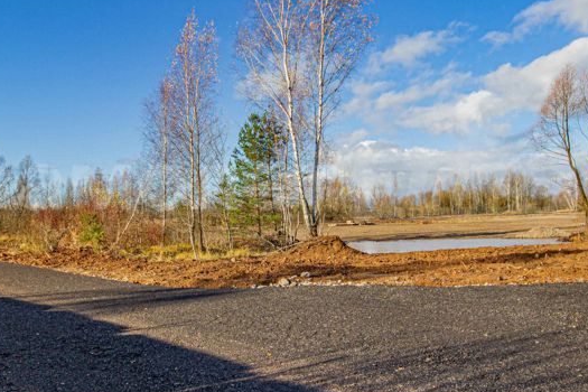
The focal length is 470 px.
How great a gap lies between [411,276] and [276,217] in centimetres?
1396

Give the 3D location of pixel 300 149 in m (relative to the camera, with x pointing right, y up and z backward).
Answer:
(0.18, 1.49, -14.97)

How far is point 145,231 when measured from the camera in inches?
801

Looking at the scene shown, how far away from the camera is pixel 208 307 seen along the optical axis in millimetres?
6920

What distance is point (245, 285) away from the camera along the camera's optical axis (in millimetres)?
9038

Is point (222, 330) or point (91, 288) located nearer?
point (222, 330)

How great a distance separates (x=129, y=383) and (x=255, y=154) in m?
19.9

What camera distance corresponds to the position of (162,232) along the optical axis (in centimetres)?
2122

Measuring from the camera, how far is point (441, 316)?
5895 mm

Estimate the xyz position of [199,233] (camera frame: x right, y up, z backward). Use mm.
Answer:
(-3597, -1420, -17562)

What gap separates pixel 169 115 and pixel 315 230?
29.8 feet

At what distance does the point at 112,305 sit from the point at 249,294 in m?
2.20

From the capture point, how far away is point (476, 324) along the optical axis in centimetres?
551

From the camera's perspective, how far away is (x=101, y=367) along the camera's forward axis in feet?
13.8

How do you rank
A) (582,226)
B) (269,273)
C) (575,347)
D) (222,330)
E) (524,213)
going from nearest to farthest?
(575,347) → (222,330) → (269,273) → (582,226) → (524,213)

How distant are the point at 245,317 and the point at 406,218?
72528mm

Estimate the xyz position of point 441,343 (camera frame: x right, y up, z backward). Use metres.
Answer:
(1.48, -1.48, -4.83)

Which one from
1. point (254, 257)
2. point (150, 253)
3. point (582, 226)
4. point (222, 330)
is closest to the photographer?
point (222, 330)

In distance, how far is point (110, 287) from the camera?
9248 mm

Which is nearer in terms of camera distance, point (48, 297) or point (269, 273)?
point (48, 297)

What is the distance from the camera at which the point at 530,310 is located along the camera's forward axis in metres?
5.98

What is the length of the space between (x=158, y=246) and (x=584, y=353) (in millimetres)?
17774
